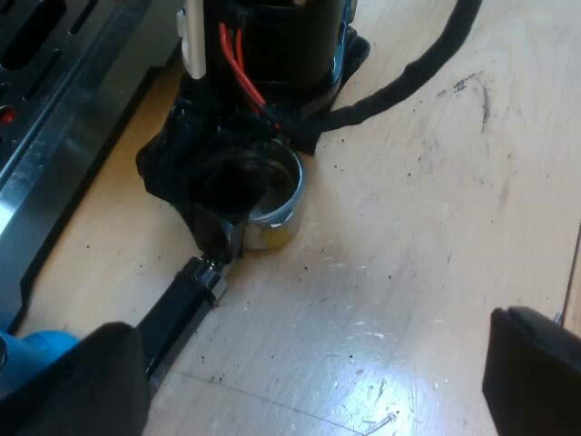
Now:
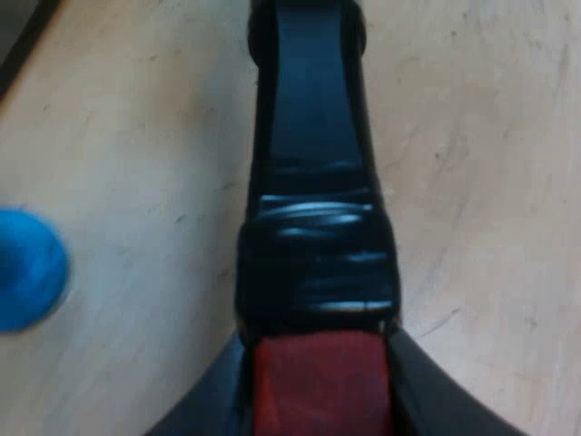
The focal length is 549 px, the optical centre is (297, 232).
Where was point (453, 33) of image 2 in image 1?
[408, 173]
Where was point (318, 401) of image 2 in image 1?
out of view
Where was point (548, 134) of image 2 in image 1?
[487, 258]
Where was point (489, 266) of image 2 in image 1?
[431, 373]
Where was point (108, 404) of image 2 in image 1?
out of view
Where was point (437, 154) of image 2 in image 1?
[390, 277]
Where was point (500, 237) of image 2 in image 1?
[441, 348]
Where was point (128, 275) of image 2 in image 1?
hidden
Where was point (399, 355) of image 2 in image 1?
on the gripper
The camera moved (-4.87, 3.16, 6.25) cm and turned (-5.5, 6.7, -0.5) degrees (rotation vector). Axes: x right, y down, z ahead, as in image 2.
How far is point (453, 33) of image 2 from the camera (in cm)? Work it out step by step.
Match in image 1: (408, 173)
Lens distortion: small
Corrected for the turn = (408, 173) rotated by (5.5, -6.7, 0.5) degrees = (344, 121)
Shift in x = 344 - 453 = -109 px
Pixels from centre = 344 - 297 = 47 px
Depth = (focal length × move right - pixels from centre × move ahead) / shift = (549 × (-4.87) - 47 × 6.25) / (-109) = (-2673.63 - 293.75) / (-109) = -2967.38 / (-109) = 27.2 cm
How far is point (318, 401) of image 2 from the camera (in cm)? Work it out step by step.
Match in image 1: out of view, so can't triangulate
Depth ≈ 8.0 cm
